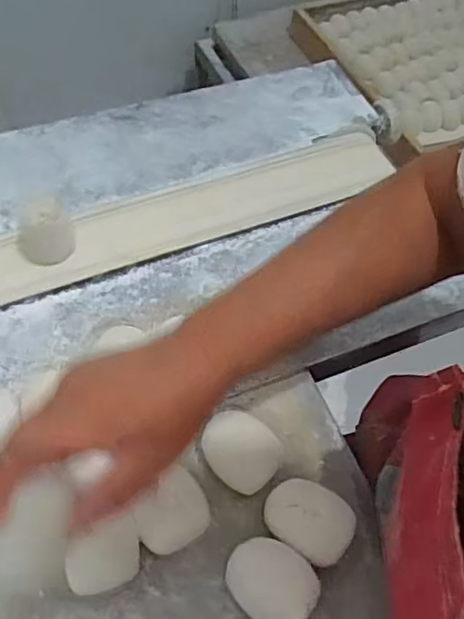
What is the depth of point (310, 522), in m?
0.411
